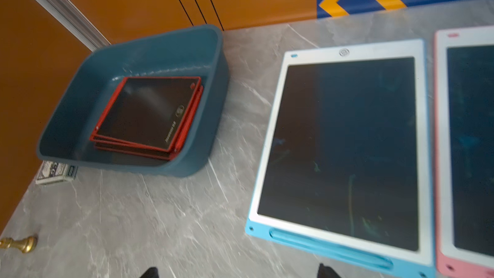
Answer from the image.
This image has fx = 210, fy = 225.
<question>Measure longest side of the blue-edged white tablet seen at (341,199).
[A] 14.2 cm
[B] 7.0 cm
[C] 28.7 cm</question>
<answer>[C] 28.7 cm</answer>
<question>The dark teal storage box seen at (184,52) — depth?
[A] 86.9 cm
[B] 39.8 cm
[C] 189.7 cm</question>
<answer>[B] 39.8 cm</answer>
